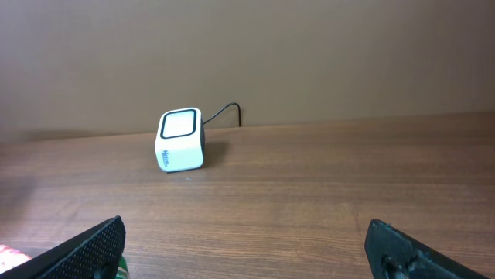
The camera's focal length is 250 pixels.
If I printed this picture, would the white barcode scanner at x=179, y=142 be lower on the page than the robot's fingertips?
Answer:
Nope.
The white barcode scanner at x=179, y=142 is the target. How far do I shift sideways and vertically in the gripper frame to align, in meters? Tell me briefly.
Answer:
You'd move 0.126 meters left and 0.133 meters down.
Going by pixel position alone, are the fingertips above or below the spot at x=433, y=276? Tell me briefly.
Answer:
The fingertips appear above the spot at x=433, y=276 in the photo.
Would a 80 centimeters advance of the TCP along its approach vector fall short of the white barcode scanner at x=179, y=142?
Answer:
nope
